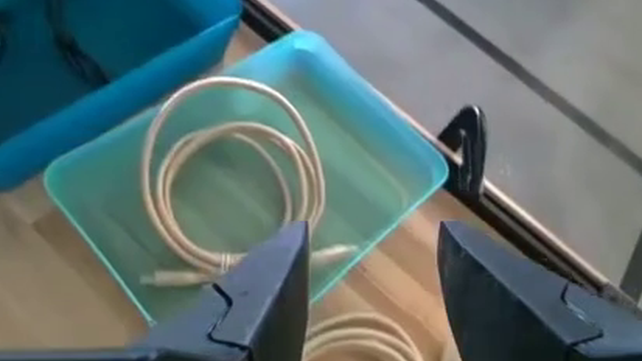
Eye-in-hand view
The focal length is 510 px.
> Gripper needs to go left or right to reach the white coil at [387, 349]? Use a full sentence.
To line up with the white coil at [387, 349], the gripper must shift right.
> Tell me how much farther the gripper must advance to line up with the white coil at [387, 349]. Use a full sentence.
Depth-wise, along the approach, the white coil at [387, 349] lies in front of the fingers by 22.0 centimeters.
> Up or down from the gripper's aim in the wrist cam: how far to the white coil at [387, 349]? Use a full sentence.
In the tool frame, the up-or-down offset from the tool line to the white coil at [387, 349] is 22.7 centimeters down.
